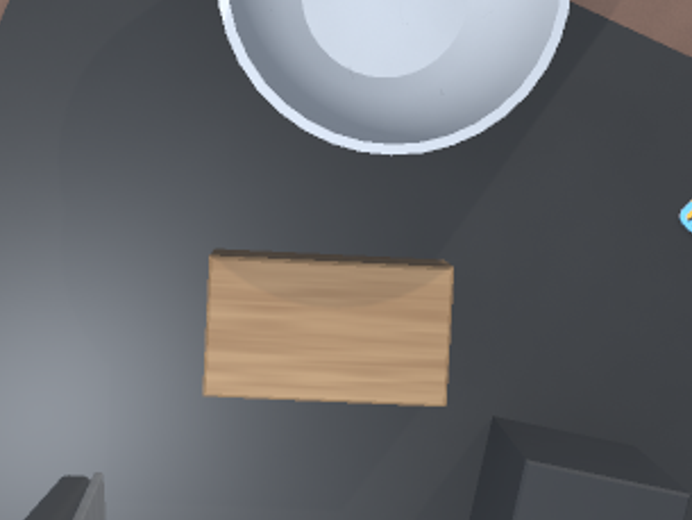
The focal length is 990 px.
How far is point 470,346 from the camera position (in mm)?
327

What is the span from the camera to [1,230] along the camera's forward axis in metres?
0.315

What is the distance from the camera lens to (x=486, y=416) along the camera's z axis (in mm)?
330

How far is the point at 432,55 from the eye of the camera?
312mm

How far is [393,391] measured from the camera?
303 mm

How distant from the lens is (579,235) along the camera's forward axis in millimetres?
325

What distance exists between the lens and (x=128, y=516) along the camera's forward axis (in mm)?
327

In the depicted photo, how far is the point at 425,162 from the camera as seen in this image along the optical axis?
320 mm
